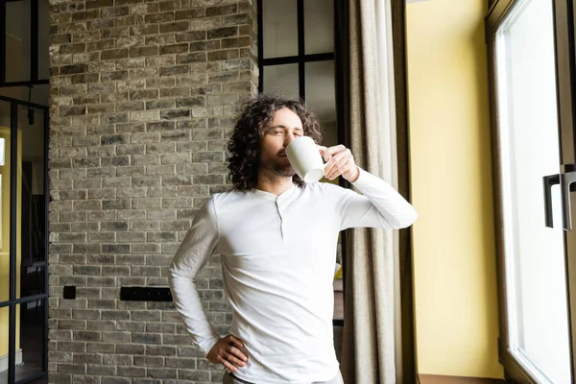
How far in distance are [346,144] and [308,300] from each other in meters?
1.01

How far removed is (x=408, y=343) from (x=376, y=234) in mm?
557

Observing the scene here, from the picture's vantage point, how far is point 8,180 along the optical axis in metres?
3.33

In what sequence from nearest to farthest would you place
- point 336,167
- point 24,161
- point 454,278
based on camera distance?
point 336,167, point 454,278, point 24,161

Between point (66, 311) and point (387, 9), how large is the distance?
2.54 meters

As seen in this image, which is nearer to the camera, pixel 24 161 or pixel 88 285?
pixel 88 285

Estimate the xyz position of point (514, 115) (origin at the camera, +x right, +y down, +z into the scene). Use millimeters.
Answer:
(799, -270, 1444)

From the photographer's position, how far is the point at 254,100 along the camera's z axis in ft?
4.52

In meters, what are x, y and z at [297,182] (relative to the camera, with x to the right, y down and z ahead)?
(0.03, -0.03, 1.29)

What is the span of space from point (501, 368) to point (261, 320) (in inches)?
39.8

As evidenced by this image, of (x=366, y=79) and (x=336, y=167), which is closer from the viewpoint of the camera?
(x=336, y=167)

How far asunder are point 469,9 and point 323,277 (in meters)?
1.19

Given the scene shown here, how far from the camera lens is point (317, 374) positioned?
1104 mm

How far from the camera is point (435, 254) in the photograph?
1585 mm

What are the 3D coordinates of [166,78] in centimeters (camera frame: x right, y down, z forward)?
(-74, -69, 248)

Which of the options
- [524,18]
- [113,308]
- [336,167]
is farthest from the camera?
[113,308]

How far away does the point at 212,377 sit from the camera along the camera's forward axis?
2.35 metres

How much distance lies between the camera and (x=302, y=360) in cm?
109

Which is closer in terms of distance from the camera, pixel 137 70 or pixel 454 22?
pixel 454 22

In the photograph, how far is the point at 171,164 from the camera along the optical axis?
2453mm

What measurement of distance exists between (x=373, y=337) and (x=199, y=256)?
0.91 metres

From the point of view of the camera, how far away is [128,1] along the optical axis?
8.43ft

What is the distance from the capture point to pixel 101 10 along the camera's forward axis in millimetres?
2604
